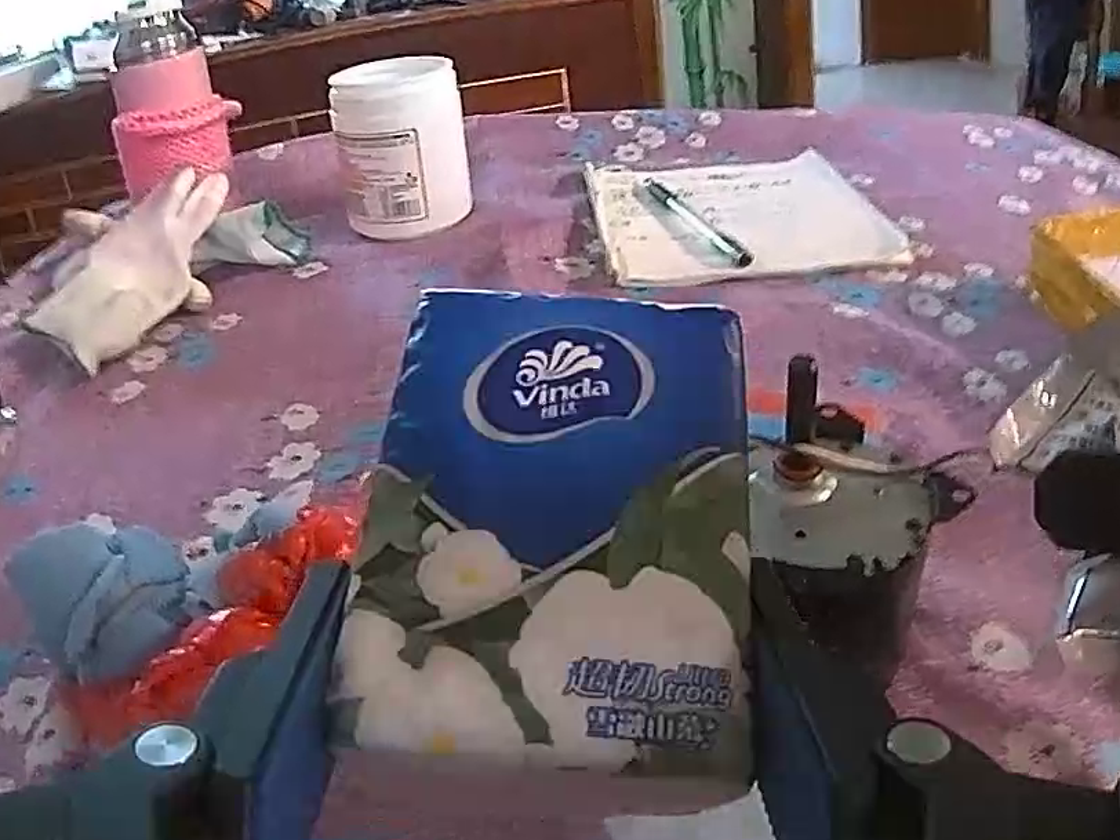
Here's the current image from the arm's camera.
For the pen at [662, 195] to reach the location of the blue flowered tissue pack at [555, 544], what distances along the camera's left/right, up/down and forward/back are needed? Report lengths in metres.
left: 0.077 m, down: 0.129 m, back: 0.439 m

Would the blue flowered tissue pack turn out narrow enough for fingers spreading to 0.02 m? Reply YES or NO.
NO

